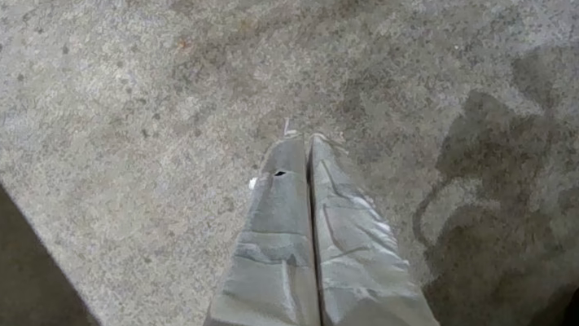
### how far is it the spot at pixel (77, 58) to the spot at pixel (96, 208)
(in meters)
0.151

### distance the spot at pixel (195, 38) and the spot at pixel (32, 248)
(in meters)
0.276

### Let me know the depth of the spot at pixel (195, 38). (in meters)
0.510

### Where along the depth axis is the spot at pixel (32, 248), counting from the camera, in meters?
0.529

### Give me the depth of the spot at pixel (236, 150). (in meters)
0.525

### the depth at the spot at pixel (474, 276), in meters?
0.551

### What distance separates the spot at pixel (236, 150) from the spot at pixel (413, 134), in meters?
0.176

### what is distance of the spot at pixel (413, 134) to the camera
(in meters)
0.530

